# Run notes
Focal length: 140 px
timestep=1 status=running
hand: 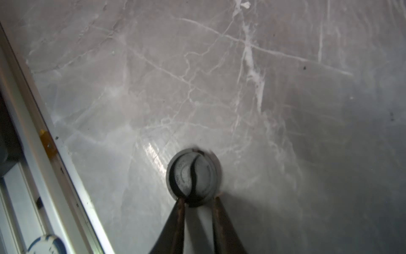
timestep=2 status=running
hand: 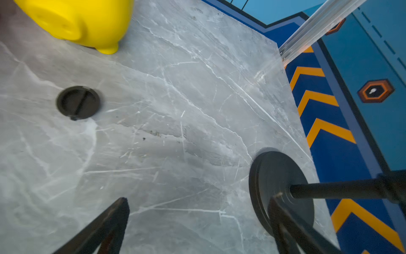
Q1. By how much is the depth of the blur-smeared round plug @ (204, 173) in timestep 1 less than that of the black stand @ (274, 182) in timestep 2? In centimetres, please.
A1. 10.2 cm

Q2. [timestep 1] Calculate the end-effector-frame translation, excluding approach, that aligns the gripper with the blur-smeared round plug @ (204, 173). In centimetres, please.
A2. right: 0.3 cm, up: 1.3 cm

